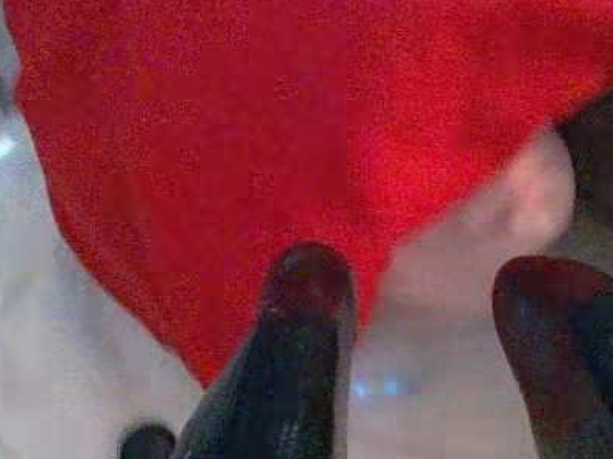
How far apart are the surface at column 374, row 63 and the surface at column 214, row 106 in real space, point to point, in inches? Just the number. 3.7
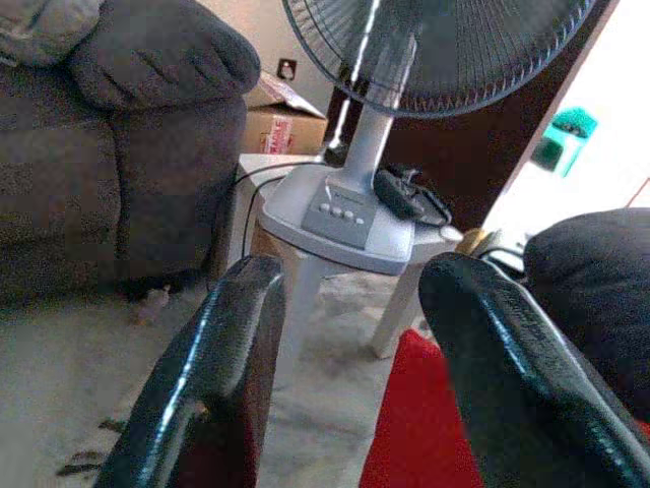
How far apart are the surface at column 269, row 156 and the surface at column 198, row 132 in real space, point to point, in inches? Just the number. 7.3
